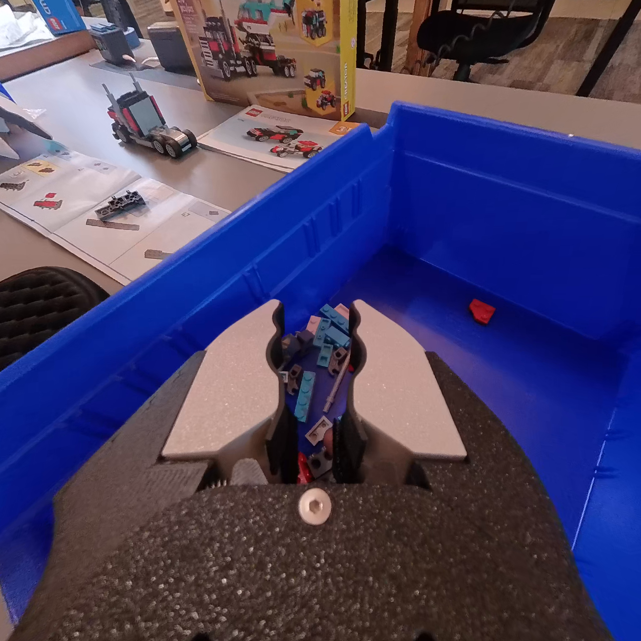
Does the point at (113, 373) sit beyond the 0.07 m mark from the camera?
yes
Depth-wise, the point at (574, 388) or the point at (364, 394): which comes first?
the point at (364, 394)
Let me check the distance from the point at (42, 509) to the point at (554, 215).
0.284 m
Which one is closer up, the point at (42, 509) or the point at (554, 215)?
the point at (42, 509)
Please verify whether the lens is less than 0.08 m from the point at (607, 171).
no
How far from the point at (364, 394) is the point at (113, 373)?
0.100 m
